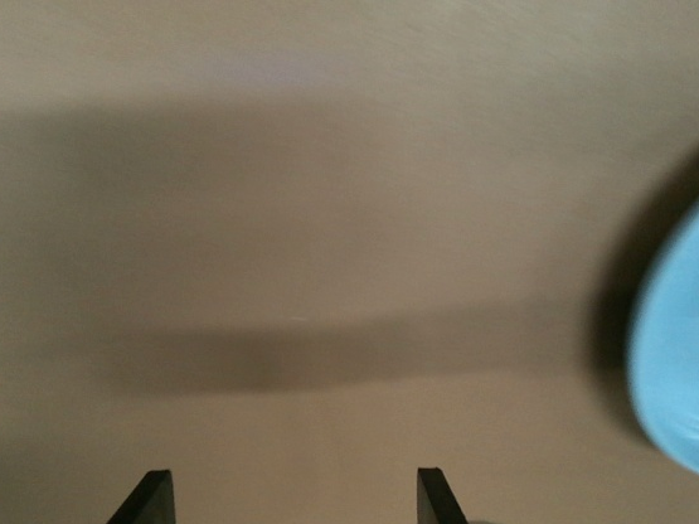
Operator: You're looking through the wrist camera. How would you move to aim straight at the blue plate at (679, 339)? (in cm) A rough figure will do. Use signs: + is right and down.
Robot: [18, -3]
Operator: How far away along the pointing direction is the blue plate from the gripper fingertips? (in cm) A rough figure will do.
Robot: 7
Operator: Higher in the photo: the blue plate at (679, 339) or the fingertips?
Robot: the blue plate at (679, 339)
